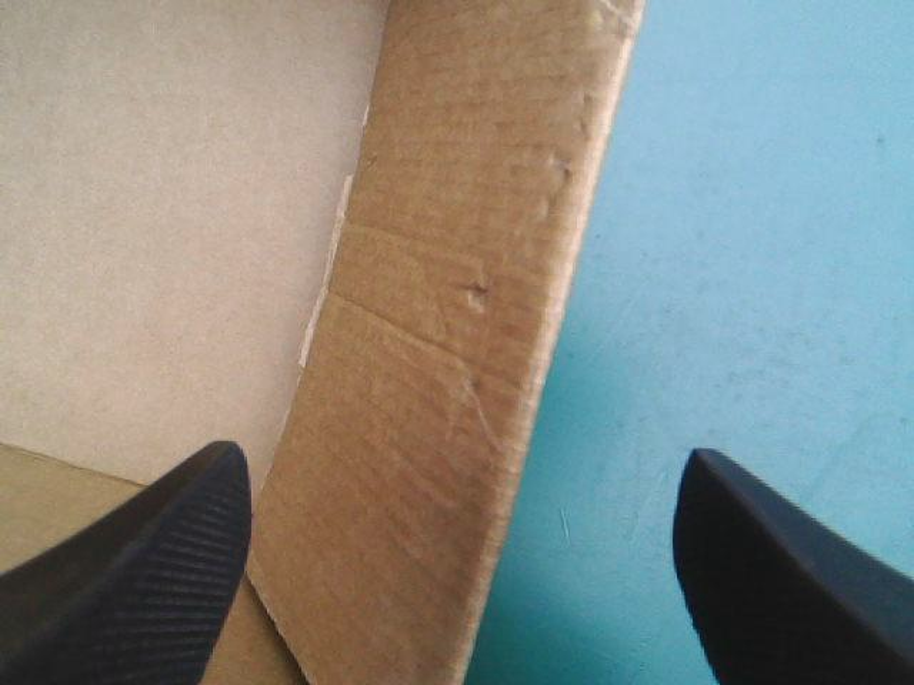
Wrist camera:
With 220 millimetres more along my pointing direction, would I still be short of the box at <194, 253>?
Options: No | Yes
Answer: No
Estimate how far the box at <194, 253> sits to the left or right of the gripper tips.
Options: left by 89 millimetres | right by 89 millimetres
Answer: left by 89 millimetres
